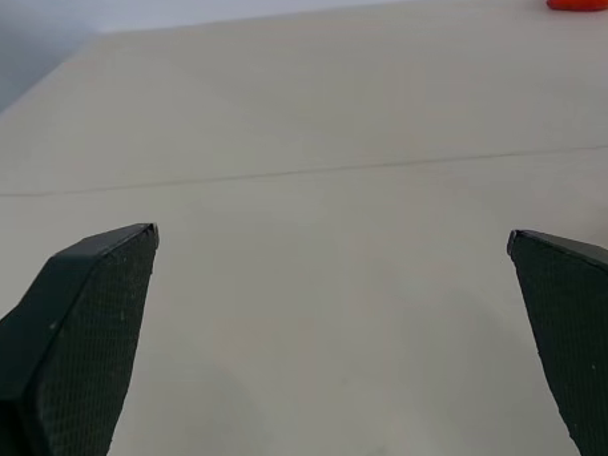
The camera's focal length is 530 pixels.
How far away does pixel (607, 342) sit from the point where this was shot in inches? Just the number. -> 2.9
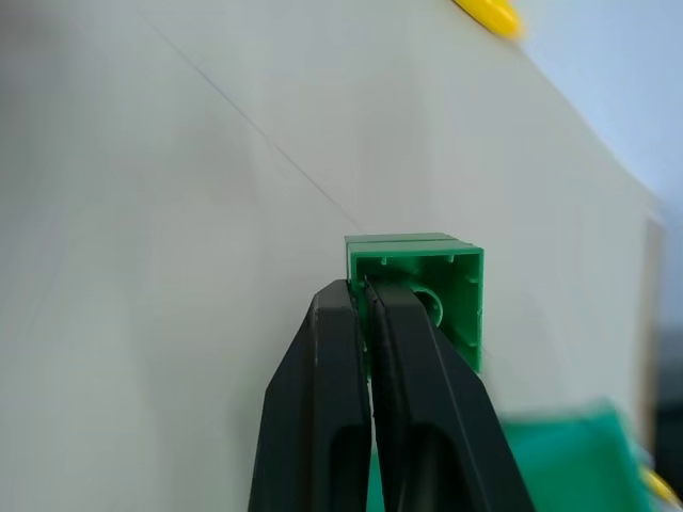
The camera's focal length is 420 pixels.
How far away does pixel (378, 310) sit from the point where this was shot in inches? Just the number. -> 3.0
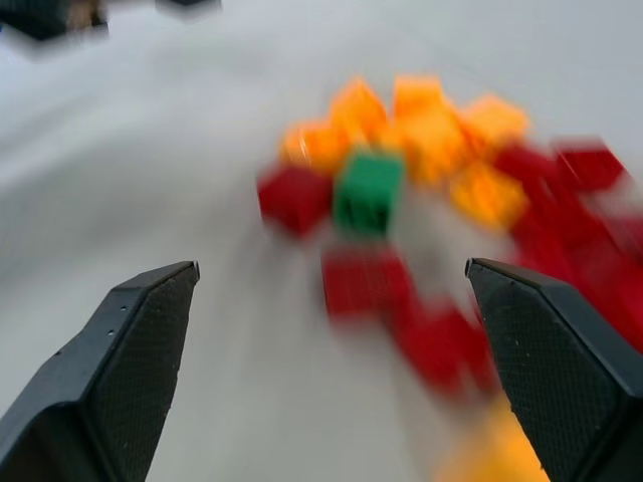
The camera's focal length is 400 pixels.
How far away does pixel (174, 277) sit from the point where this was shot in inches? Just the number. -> 3.6
